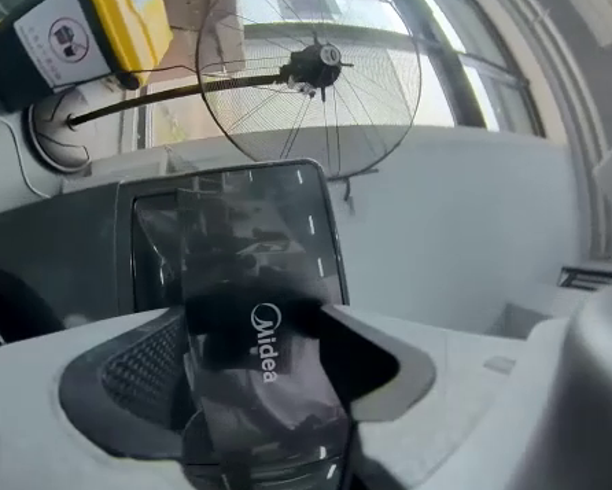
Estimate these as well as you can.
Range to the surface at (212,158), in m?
0.746m
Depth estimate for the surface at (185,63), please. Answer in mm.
694mm
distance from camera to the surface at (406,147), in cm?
98.1cm
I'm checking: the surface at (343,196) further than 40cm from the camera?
Yes
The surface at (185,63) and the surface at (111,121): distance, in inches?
23.2in
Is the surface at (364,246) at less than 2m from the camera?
Yes
